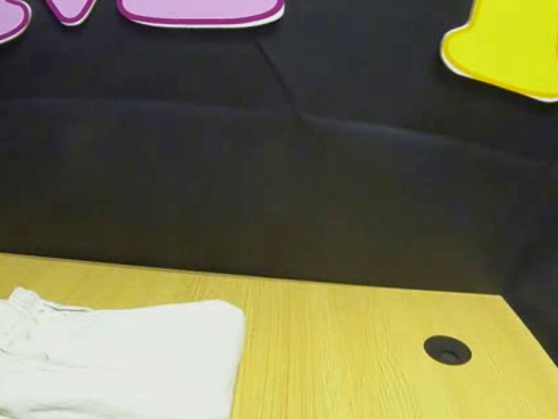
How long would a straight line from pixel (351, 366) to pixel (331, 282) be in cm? 16.8 cm
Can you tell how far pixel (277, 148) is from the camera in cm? 43.5 cm
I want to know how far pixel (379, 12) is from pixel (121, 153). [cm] 31.3 cm
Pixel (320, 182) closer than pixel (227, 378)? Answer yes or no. no
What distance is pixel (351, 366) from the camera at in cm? 38.1 cm
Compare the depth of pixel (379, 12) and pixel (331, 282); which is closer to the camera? pixel (379, 12)
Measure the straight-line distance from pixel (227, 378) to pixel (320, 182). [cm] 24.8 cm
